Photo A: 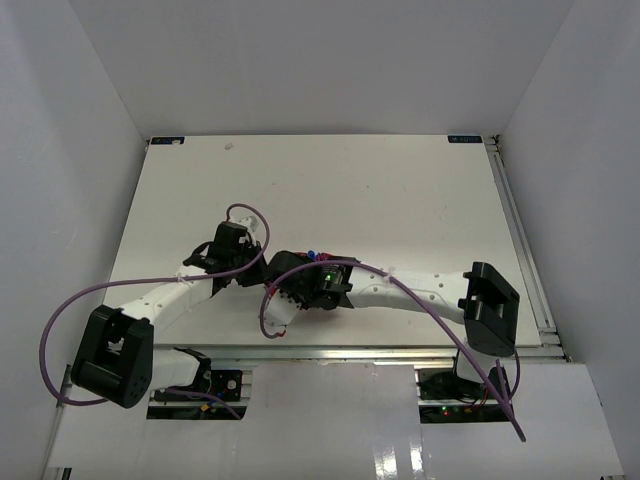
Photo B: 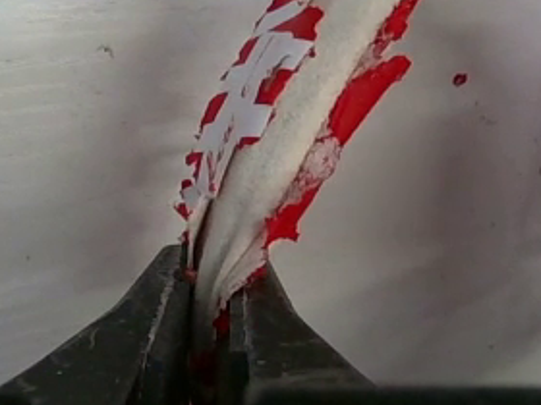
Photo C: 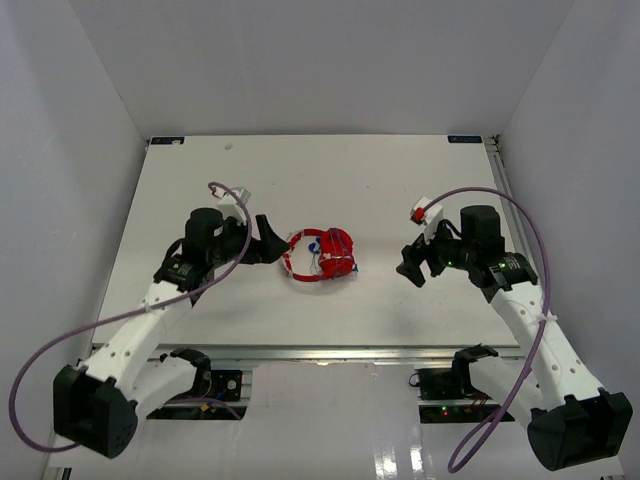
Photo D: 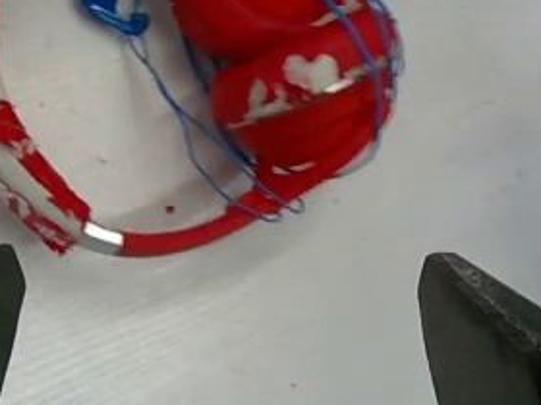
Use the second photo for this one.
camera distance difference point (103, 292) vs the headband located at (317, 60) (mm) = 64
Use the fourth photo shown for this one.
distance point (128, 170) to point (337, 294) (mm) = 124
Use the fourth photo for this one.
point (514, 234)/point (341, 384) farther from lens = point (514, 234)
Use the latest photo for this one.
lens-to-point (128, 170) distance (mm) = 328
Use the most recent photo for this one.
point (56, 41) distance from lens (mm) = 316
